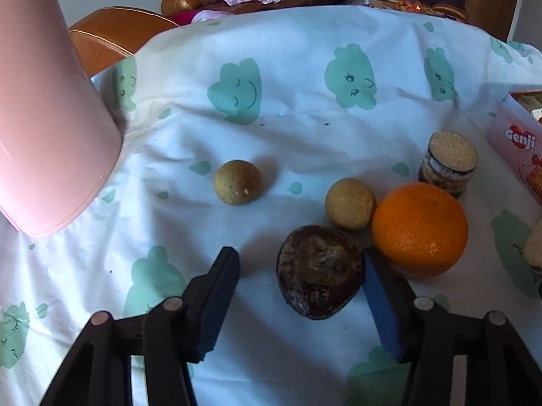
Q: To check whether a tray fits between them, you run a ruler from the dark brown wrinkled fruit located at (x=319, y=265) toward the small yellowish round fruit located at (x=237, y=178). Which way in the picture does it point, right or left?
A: Left.
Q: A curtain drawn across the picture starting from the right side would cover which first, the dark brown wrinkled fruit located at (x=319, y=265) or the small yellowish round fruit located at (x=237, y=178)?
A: The dark brown wrinkled fruit.
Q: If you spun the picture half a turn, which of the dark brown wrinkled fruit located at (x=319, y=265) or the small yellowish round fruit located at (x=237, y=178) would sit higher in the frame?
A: The dark brown wrinkled fruit.
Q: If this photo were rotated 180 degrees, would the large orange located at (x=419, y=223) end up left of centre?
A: Yes.
